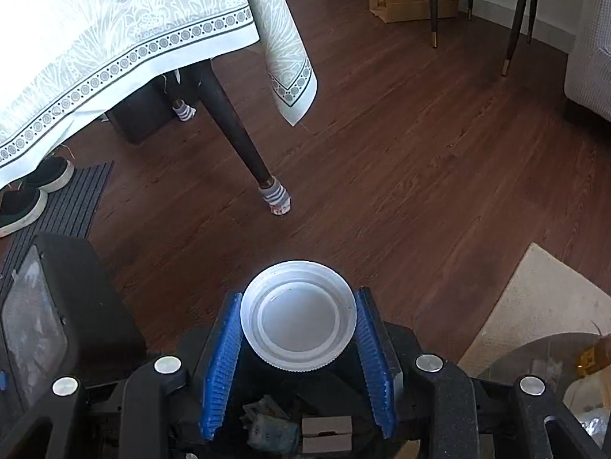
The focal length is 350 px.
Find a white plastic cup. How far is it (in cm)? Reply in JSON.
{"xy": [296, 324], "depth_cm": 12.1}
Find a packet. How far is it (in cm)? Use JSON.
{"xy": [272, 433], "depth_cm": 45.0}
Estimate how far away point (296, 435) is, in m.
0.459
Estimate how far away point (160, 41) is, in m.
0.362
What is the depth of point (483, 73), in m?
1.042
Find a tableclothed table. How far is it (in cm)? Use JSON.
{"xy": [38, 7], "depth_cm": 24.1}
